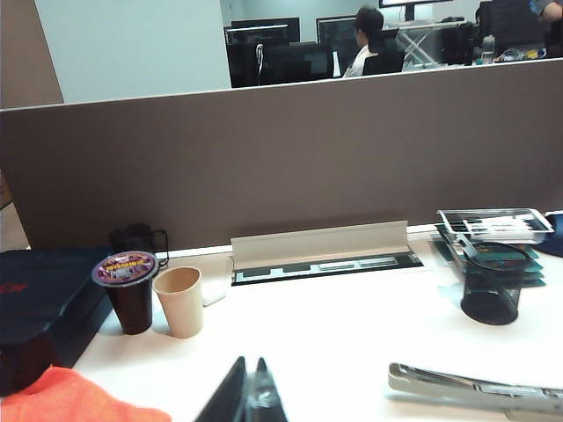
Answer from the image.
To grasp the paper cup @ (x=179, y=301), the gripper must open about 6 centimeters.
The object referred to as the paper cup @ (x=179, y=301) is roughly 11 centimeters long.
From where the picture was taken, the lidded dark cup @ (x=128, y=290) is about 59 centimeters away.
Between the lidded dark cup @ (x=128, y=290) and the paper cup @ (x=179, y=301), the distance is 8 centimeters.
In camera coordinates, the paper cup @ (x=179, y=301) has a depth of 59 centimeters.
